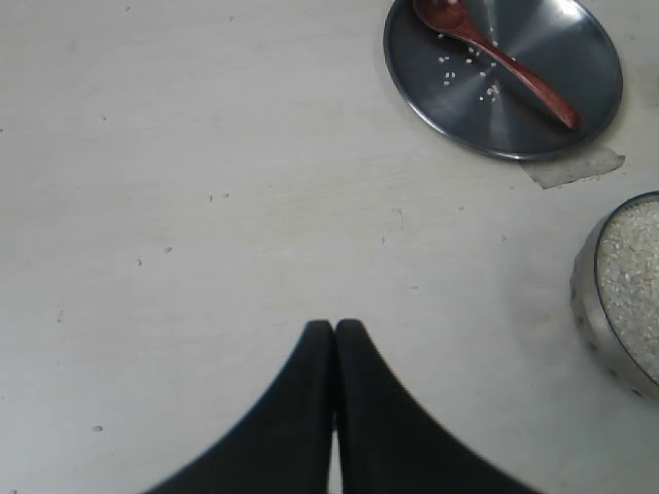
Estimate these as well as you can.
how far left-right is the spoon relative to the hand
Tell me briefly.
Approximately 101 millimetres right.
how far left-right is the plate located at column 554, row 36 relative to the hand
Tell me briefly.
Approximately 201 millimetres right.
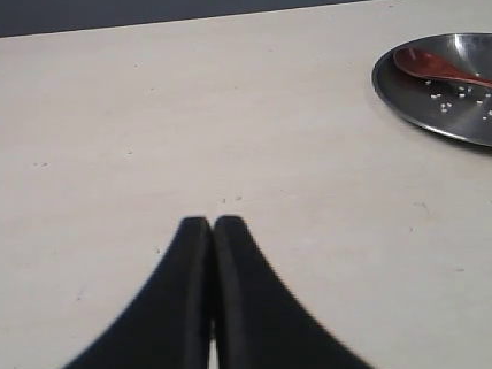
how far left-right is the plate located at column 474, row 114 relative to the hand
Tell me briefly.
Approximately 226 millimetres right.
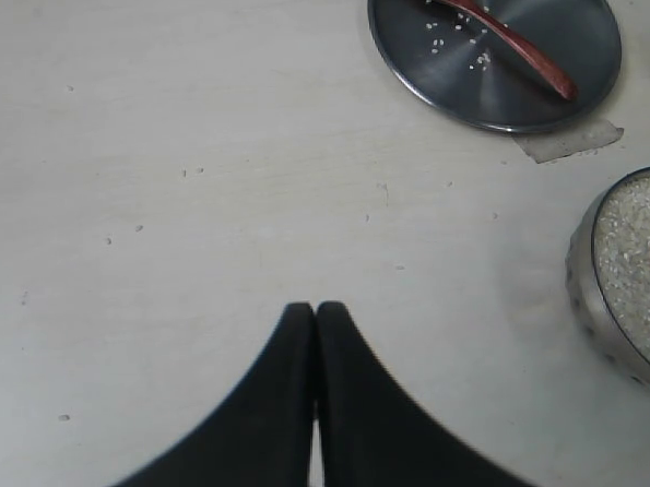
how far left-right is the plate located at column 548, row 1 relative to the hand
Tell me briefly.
Approximately 201 millimetres right.
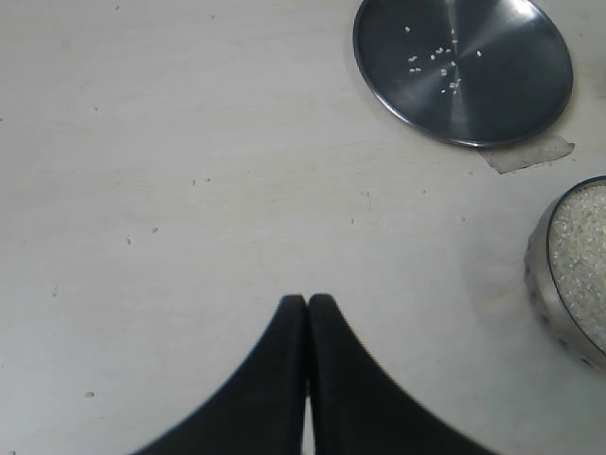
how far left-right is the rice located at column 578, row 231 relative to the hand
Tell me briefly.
Approximately 187 millimetres right.
